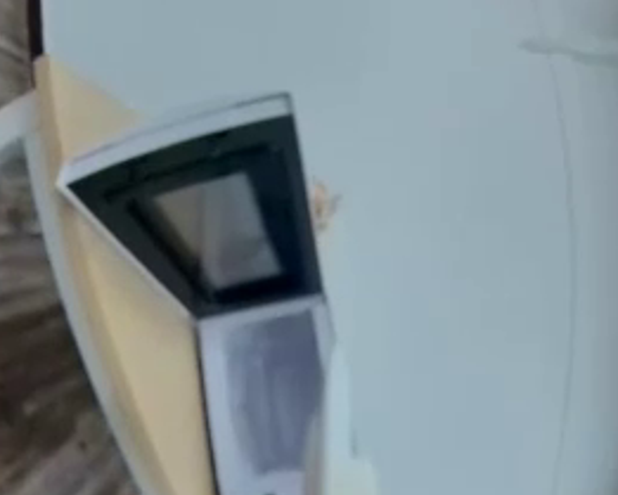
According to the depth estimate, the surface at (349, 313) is 129.9 cm from the camera.
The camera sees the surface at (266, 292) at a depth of 58.7 cm.
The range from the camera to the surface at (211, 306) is 58.5 cm.
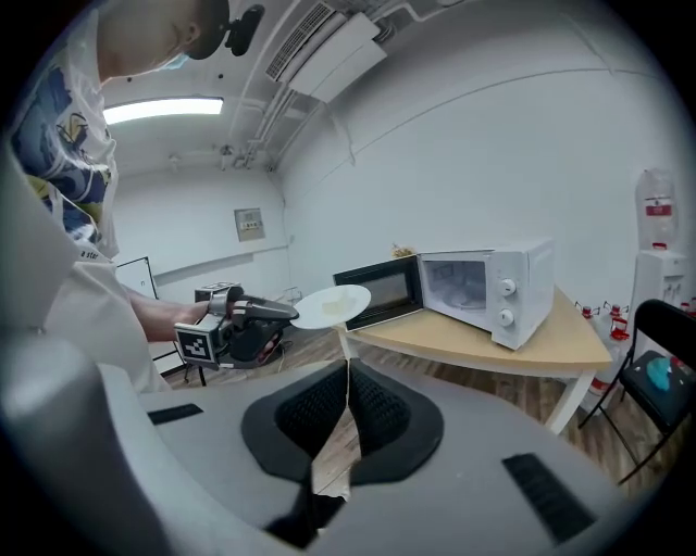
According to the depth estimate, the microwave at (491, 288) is 35.4 cm from the camera.
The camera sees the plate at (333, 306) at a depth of 27.1 cm.
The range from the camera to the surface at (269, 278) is 263.7 cm.
